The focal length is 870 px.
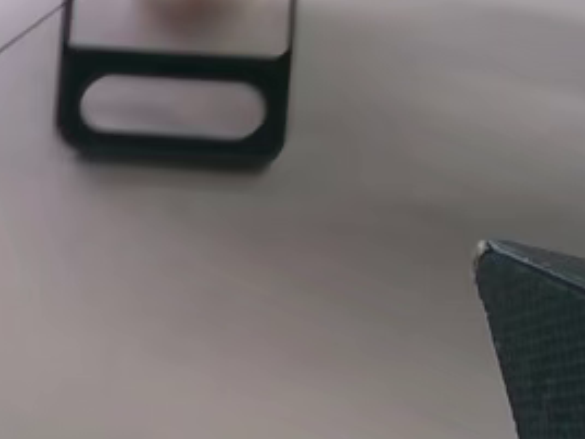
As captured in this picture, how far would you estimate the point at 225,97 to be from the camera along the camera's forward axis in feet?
1.005

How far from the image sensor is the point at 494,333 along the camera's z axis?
0.103m

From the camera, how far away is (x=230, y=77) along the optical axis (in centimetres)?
27.3

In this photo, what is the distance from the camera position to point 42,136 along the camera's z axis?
281 millimetres

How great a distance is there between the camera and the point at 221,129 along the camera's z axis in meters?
0.290

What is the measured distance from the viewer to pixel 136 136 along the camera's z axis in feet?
0.880

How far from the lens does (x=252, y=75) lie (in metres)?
0.273

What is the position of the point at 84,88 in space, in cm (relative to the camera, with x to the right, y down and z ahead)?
(-6.6, -4.2, 26.8)

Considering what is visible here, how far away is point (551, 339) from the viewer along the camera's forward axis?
9.0cm

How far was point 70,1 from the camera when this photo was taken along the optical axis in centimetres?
26.6

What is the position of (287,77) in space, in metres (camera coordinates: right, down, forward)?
(-0.002, -0.044, 0.273)
